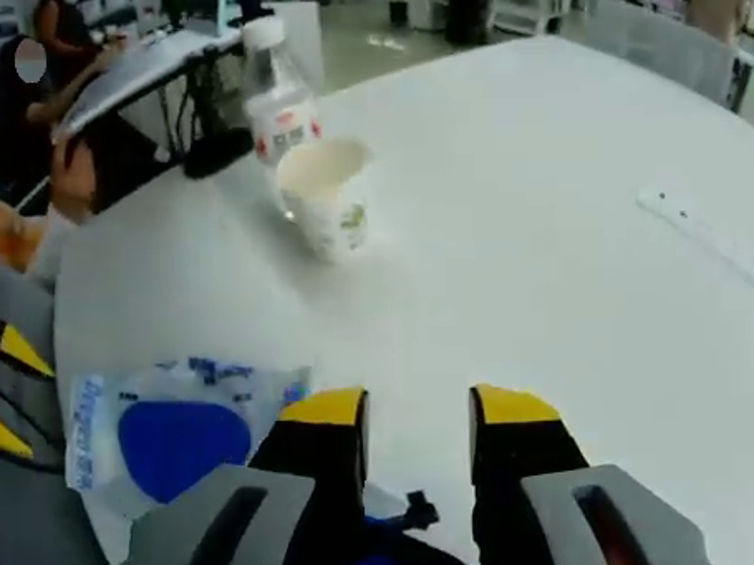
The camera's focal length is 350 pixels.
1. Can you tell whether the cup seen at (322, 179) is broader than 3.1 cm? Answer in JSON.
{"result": true}
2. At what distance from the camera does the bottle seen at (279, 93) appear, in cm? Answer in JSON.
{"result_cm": 23}
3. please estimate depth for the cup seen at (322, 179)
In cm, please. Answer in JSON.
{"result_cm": 24}
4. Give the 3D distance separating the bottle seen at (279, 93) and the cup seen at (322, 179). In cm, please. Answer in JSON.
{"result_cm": 7}
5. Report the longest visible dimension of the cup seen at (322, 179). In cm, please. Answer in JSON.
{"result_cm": 9}
